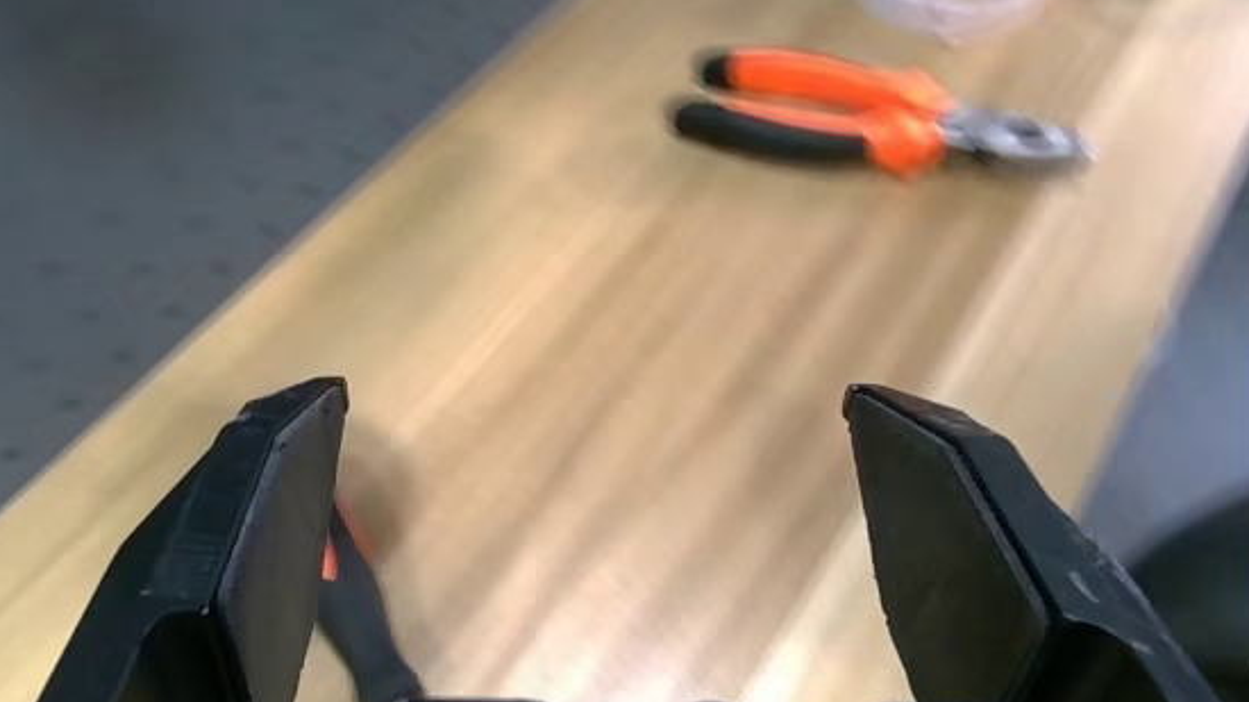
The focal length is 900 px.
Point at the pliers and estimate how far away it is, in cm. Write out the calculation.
Pixel: (850, 112)
Endpoints: (726, 96), (1086, 147)
Size in pixels = √((1086 - 726)² + (147 - 96)²) = 364 px
Actual size ≈ 13.8 cm
Depth = focal length · actual size / size in pixels = 900 · 13.8 / 364 = 34.1 cm
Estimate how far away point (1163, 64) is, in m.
0.366
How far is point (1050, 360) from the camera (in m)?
0.294
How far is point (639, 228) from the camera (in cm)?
34.6
